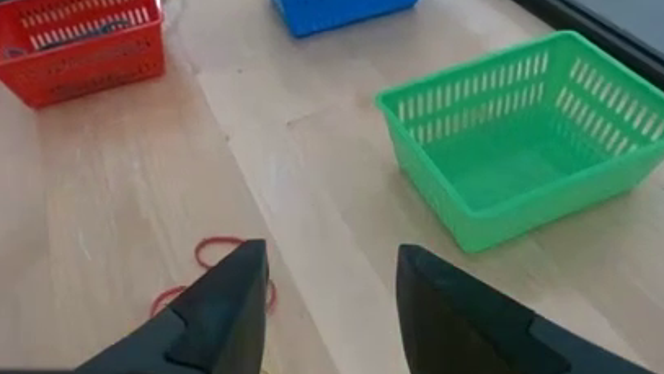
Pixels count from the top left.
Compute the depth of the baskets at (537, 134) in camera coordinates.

0.39 metres

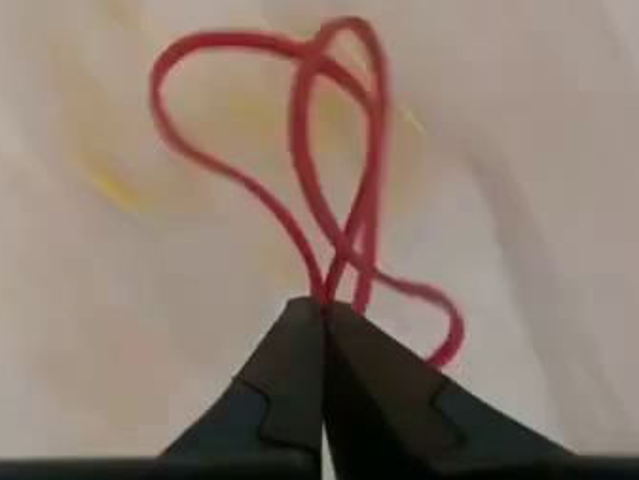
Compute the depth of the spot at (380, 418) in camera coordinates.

0.07 metres

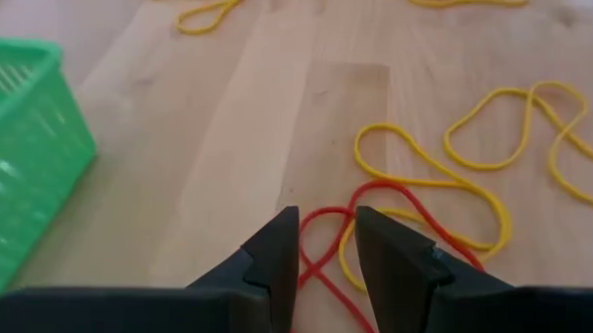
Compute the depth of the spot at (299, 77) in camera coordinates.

0.19 metres

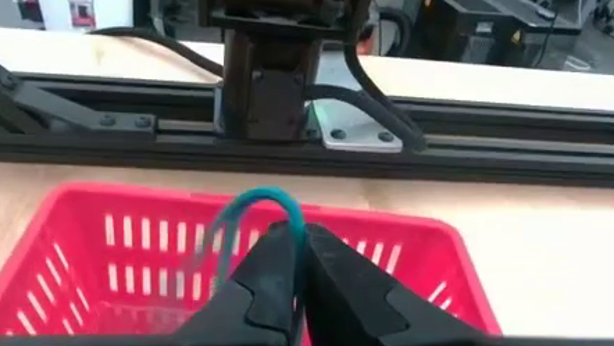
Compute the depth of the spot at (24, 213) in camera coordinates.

0.21 metres

